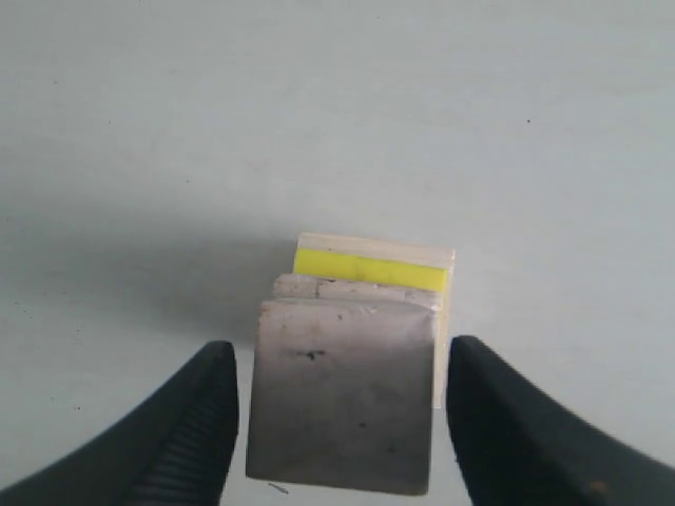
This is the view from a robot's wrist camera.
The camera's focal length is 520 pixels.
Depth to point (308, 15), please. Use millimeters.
366 millimeters
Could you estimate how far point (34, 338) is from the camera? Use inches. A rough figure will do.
15 inches
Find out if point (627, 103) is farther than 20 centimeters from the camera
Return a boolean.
true
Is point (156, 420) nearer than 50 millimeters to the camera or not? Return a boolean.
false
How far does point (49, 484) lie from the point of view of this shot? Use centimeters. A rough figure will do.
7 centimeters
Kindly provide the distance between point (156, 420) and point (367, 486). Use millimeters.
53 millimeters
